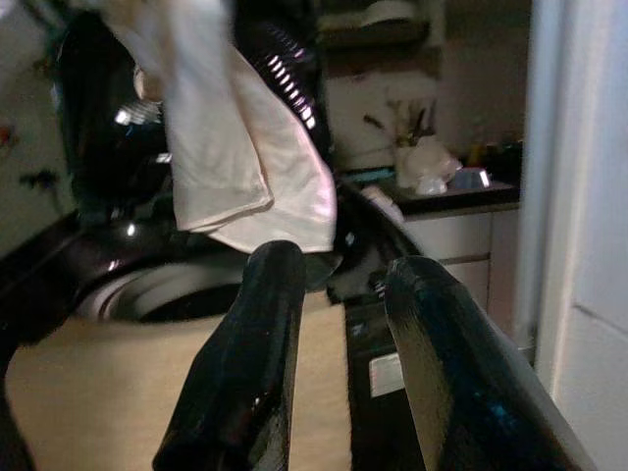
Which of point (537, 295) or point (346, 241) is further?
point (346, 241)

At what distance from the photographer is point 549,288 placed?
0.342 metres

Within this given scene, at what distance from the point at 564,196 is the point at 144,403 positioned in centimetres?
42.9

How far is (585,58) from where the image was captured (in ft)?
0.926

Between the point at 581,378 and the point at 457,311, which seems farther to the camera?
the point at 581,378

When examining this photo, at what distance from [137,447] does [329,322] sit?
23.7 centimetres

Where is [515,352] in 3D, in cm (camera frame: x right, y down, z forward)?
(3.4, 2.1, 6.5)

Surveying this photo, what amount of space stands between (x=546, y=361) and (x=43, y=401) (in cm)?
49.2

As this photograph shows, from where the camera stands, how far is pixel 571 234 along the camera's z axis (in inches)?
12.30

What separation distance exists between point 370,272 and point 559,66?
28.1cm

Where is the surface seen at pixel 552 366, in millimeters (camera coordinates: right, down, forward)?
(219, 124, 354)

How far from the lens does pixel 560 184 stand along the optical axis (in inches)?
12.28

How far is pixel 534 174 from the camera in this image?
1.094ft

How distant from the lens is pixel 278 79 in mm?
686

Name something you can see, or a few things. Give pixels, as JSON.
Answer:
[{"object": "garment", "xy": [235, 167]}]

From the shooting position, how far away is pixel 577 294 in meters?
0.321

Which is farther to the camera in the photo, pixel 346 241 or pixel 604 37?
pixel 346 241

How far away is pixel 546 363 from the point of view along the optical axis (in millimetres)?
360
